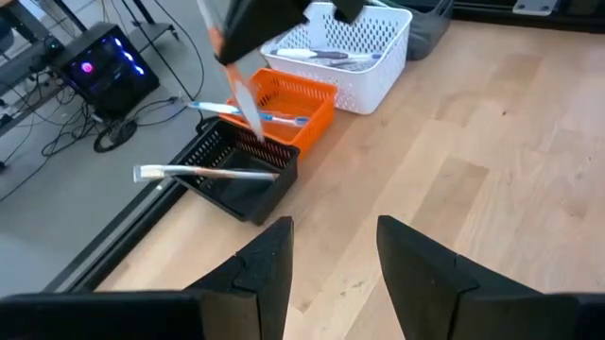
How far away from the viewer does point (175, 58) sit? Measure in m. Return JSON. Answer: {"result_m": 2.520}
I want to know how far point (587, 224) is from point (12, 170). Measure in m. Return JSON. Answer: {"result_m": 3.033}
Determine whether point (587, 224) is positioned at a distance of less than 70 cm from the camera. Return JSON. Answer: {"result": true}
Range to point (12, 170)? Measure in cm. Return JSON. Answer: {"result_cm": 217.9}
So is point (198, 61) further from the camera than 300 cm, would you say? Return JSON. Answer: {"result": false}
